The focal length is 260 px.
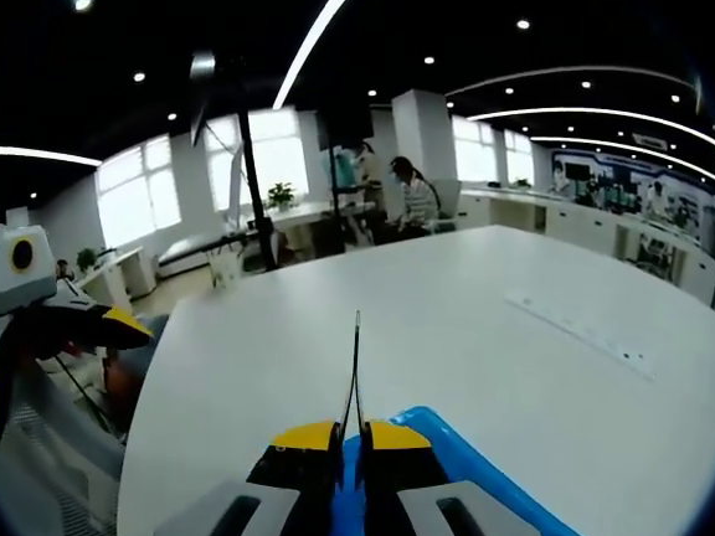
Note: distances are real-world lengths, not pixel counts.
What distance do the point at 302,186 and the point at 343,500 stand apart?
14.203ft

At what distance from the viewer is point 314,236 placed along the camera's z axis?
2693mm

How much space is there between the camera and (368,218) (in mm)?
2450

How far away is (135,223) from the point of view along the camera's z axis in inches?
119.43

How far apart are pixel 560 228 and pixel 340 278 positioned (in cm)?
238.8

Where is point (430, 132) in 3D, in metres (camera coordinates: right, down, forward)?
(1.080, -2.043, 3.416)

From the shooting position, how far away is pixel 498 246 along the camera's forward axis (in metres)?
0.70

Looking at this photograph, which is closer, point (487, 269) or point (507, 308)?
point (507, 308)

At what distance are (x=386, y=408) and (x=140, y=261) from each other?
160.25 inches

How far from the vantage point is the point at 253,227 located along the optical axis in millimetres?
802

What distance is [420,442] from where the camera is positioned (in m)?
0.08

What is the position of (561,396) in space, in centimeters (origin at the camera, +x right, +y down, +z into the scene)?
(21.3, 12.4, 18.2)

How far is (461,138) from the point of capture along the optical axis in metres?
4.46

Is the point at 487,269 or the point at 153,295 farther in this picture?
the point at 153,295

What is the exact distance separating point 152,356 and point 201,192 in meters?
3.66

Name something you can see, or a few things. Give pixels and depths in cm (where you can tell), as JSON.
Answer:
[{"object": "tweezers", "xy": [354, 369]}, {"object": "container", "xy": [502, 488], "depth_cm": 8.8}]

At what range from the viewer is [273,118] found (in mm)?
3629
